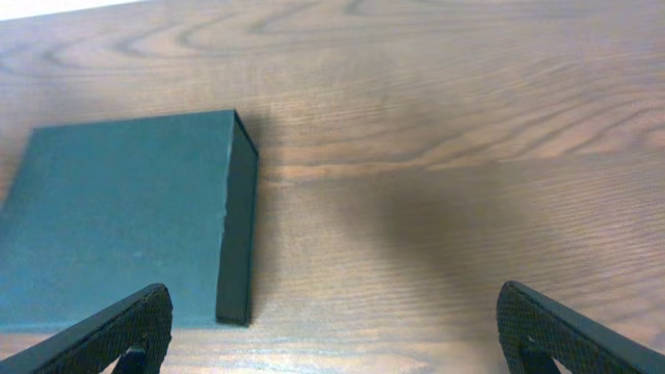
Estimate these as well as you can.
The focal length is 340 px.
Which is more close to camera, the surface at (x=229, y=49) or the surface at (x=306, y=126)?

The surface at (x=306, y=126) is nearer the lens.

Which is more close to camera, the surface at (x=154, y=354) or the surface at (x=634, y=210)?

The surface at (x=154, y=354) is nearer the lens.

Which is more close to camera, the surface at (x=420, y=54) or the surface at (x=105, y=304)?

The surface at (x=105, y=304) is nearer the lens.

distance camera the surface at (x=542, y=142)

It's about 13.9 inches away.

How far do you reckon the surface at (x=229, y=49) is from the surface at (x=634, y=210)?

It comes to 19.5 inches.

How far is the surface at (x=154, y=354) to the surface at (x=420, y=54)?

approx 16.7 inches

